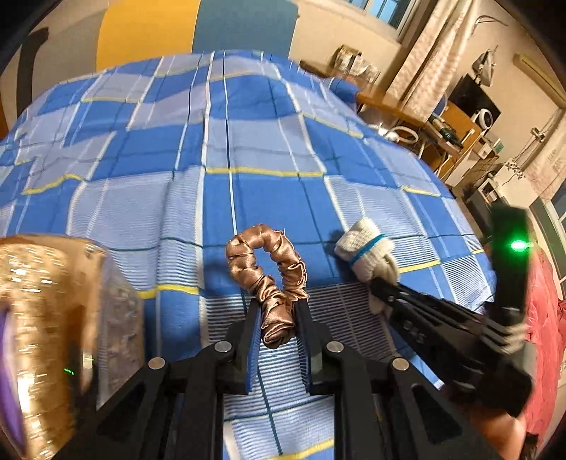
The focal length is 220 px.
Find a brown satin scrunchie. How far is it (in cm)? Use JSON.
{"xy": [278, 323], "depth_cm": 10.6}
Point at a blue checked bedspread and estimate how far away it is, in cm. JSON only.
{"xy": [156, 160], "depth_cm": 25.0}
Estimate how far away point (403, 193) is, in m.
0.362
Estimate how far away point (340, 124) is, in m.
0.413
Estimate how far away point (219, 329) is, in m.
0.170
